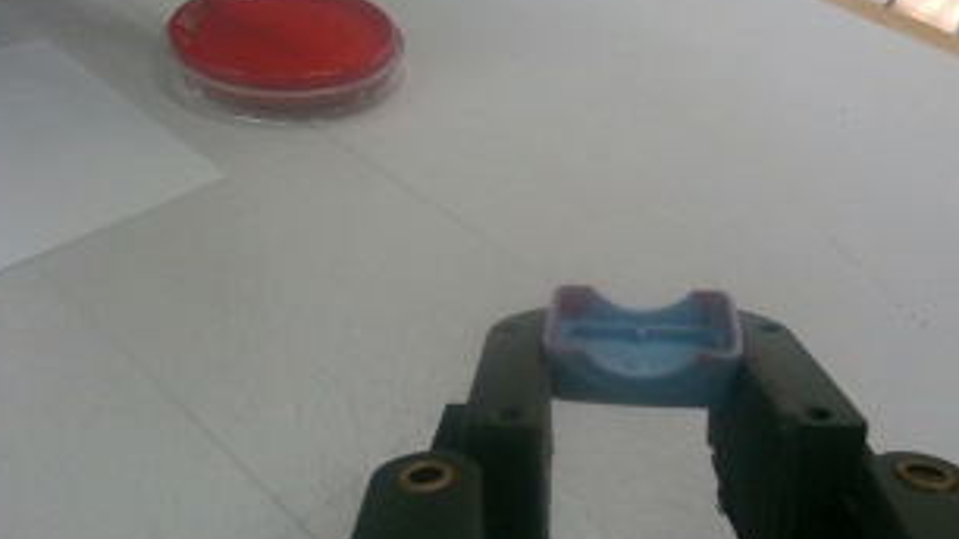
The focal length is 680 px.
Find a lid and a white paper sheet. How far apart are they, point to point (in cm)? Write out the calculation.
Lid: at (267, 36), depth ≈ 23.8 cm
White paper sheet: at (39, 158), depth ≈ 19.6 cm
Difference across the image ≈ 7.2 cm
Depth difference = 23.8 − 19.6 = 4.2 cm
Distance = √(difference across the image² + depth difference²) = √(7.2² + 4.2²) = 8.3 cm
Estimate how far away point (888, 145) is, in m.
0.280
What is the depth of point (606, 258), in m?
0.205
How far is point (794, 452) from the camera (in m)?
0.069
